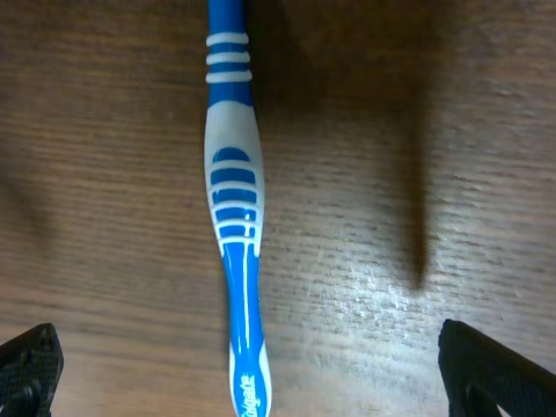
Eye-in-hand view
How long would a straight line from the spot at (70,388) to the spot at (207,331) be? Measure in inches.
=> 2.6
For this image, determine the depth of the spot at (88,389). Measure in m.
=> 0.135
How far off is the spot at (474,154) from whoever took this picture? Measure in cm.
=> 9.1
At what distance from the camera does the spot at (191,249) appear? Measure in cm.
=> 10.5
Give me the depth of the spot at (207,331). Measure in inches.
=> 4.7
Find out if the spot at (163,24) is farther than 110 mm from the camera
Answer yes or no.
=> No
